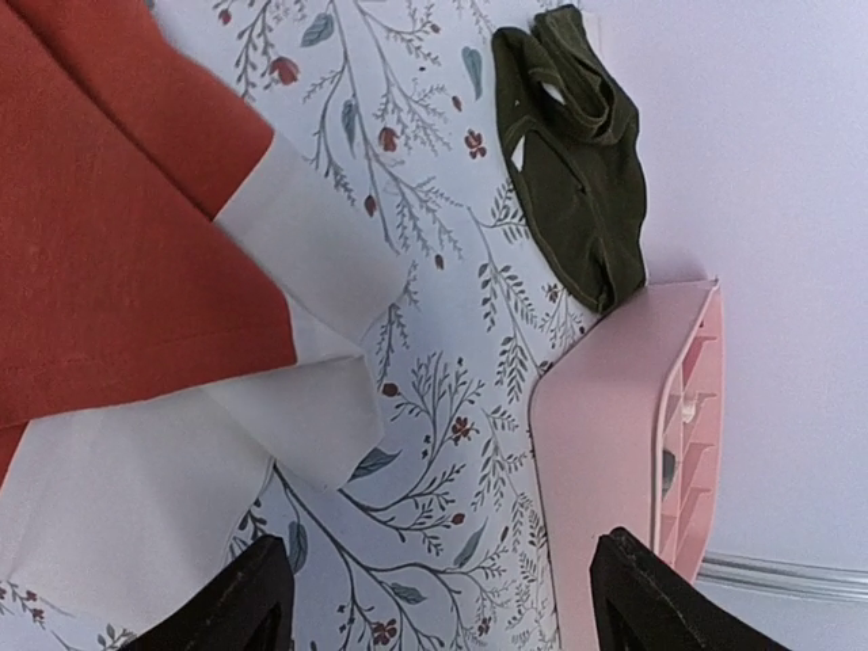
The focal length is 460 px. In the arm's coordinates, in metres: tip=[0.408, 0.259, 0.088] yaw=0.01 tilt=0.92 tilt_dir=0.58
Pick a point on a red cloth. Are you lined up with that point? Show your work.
Red cloth: pixel (130, 301)
Going straight down, the gripper lands at: (274, 480)
Error right in the picture ≈ -0.047 m
Error up in the picture ≈ 0.059 m
Picture right, in the arm's axes = (cos(yaw), sin(yaw)) = (cos(0.01), sin(0.01)) = (1.000, 0.010)
Picture up, in the arm's axes = (-sin(yaw), cos(yaw)) = (-0.010, 1.000)
Move = error right · picture right + error up · picture up = -0.047 · (1.000, 0.010) + 0.059 · (-0.010, 1.000) = (-0.048, 0.059) m
New position = tip + move = (0.408, 0.259) + (-0.048, 0.059) = (0.360, 0.318) m
Distance to move = √((-0.048)² + 0.059²) = 0.076 m
Lined up (within 0.02 m)? 0.076 ≥ 0.02, so no
